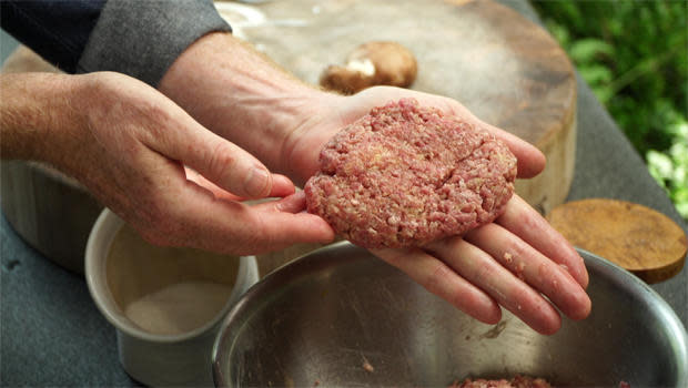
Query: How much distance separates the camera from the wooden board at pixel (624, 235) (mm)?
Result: 634 mm
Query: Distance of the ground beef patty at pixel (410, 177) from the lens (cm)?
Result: 53.8 cm
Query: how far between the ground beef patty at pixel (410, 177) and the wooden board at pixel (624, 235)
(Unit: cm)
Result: 16.5 cm
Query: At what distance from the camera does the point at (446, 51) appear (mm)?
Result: 761 mm
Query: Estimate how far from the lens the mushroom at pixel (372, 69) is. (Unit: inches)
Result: 28.1 in
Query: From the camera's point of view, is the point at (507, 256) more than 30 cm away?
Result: Yep
